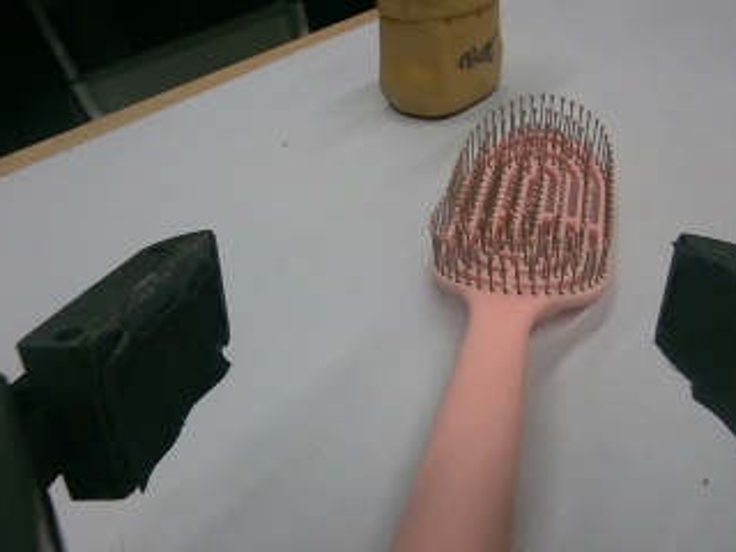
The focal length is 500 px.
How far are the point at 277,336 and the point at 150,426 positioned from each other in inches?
5.14

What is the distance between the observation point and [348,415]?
0.563 ft

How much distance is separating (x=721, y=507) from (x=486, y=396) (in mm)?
69

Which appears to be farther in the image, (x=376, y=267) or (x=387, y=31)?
(x=387, y=31)

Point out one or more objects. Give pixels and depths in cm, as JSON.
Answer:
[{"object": "hairbrush", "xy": [514, 286], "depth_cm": 18.4}]

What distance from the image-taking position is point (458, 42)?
0.294 metres

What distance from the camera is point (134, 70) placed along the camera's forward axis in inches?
62.51

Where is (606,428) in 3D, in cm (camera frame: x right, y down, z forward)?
(7.4, 4.8, 15.0)

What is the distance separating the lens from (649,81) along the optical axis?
0.318 m

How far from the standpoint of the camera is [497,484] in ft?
0.418

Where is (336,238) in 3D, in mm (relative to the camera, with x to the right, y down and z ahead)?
(-15, -19, 248)

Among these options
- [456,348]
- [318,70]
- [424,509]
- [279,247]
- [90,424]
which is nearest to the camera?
[90,424]

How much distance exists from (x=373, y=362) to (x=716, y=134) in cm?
23.2

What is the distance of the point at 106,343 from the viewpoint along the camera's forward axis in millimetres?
67

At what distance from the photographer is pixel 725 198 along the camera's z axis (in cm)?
22.0

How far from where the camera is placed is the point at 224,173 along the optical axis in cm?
31.8
